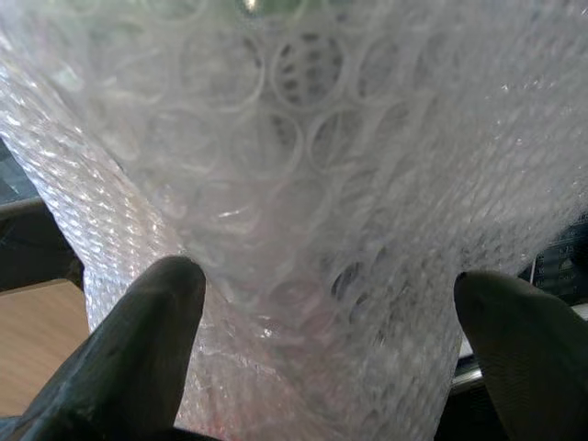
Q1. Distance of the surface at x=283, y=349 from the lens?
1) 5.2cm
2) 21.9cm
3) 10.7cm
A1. 3)

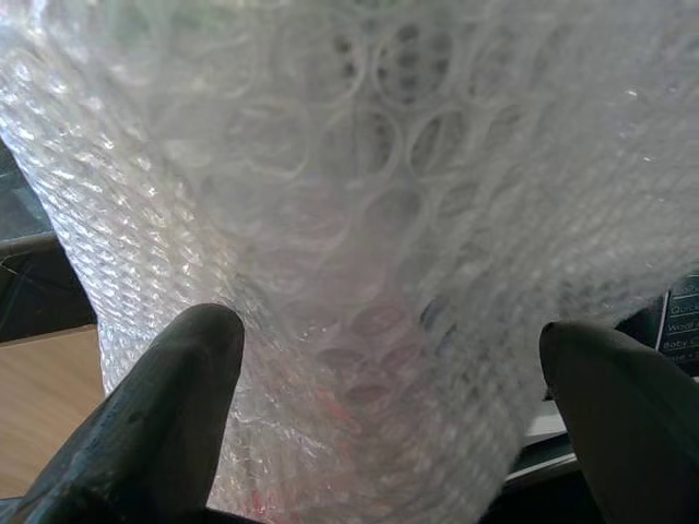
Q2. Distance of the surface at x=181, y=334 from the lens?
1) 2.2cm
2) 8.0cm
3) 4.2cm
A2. 2)

